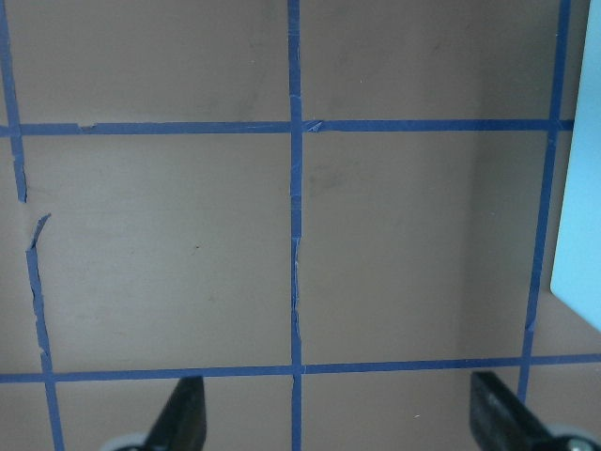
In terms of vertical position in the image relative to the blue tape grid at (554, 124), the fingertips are further down.
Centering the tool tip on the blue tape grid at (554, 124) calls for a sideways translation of 22 cm to the right.
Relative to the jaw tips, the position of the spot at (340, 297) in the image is higher.
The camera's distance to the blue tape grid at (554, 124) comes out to 40 cm.
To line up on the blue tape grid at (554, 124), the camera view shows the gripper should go up.
